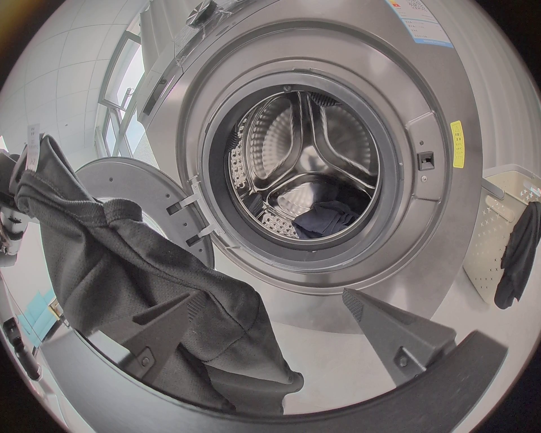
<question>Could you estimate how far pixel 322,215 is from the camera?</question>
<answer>About 41.4 centimetres from the camera.</answer>
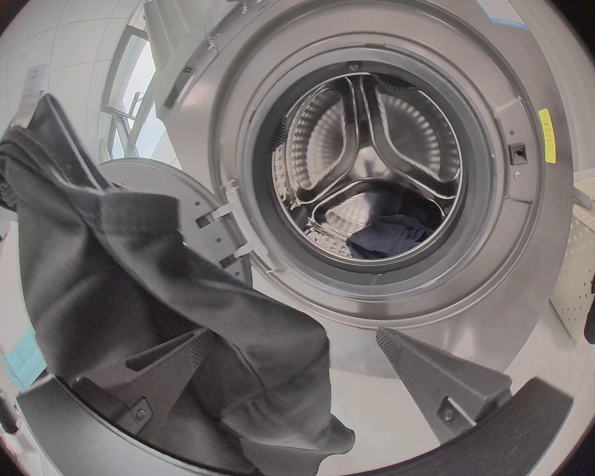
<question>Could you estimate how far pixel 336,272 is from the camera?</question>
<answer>About 29.4 centimetres from the camera.</answer>
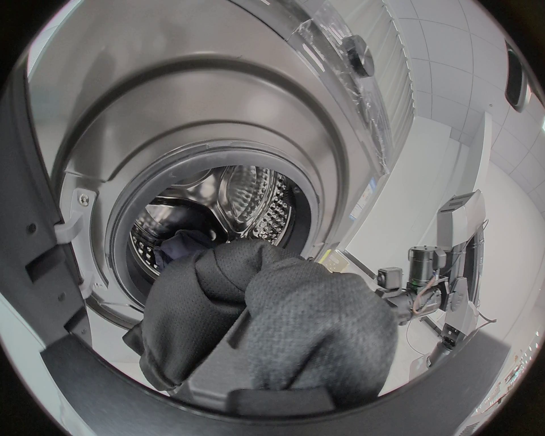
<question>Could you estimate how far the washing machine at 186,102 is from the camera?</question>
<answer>About 8.5 centimetres from the camera.</answer>
